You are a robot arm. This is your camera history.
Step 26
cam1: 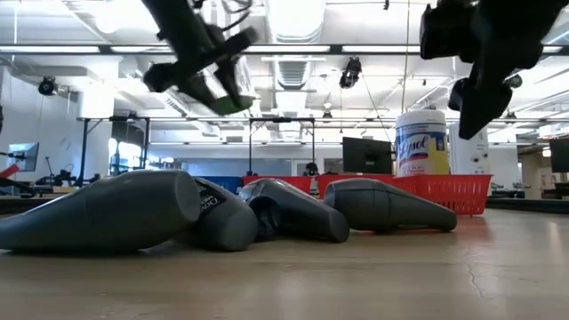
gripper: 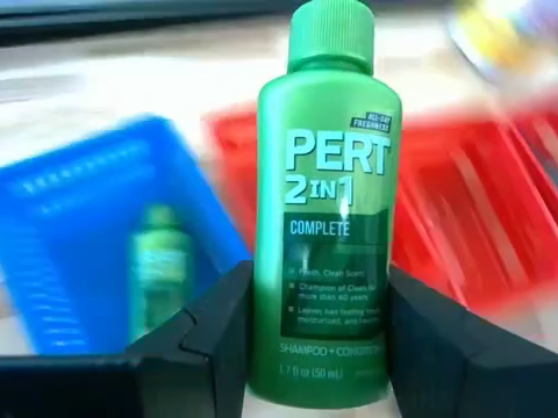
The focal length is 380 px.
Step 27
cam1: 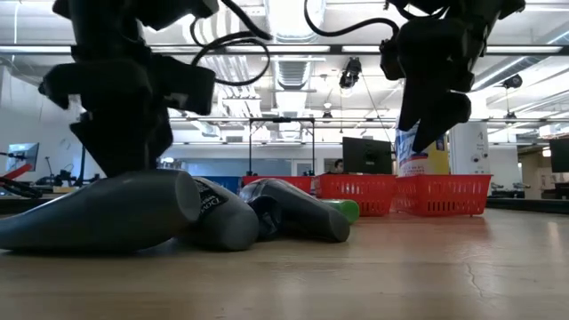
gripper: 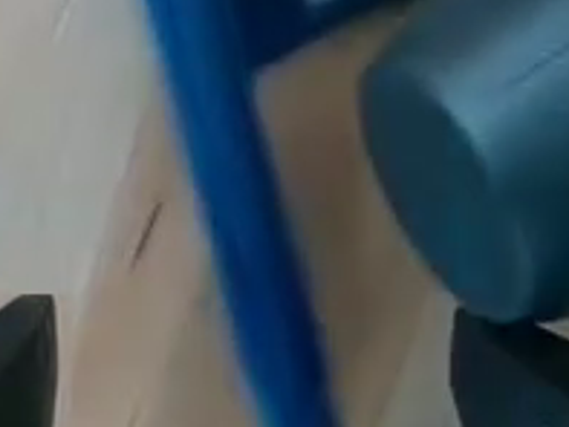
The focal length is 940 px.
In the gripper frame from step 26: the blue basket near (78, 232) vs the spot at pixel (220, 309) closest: spot at pixel (220, 309)
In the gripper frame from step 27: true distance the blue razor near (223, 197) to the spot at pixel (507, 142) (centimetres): 3
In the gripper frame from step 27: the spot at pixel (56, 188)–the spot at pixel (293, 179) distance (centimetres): 3
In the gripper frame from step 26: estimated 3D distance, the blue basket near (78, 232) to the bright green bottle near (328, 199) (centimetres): 22
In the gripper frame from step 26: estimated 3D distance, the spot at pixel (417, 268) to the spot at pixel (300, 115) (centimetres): 21
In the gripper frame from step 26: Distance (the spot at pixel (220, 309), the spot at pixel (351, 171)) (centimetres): 4
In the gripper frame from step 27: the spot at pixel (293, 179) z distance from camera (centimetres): 12
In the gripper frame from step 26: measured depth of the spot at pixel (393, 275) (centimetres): 9
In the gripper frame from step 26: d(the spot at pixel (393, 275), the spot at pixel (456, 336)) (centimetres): 3
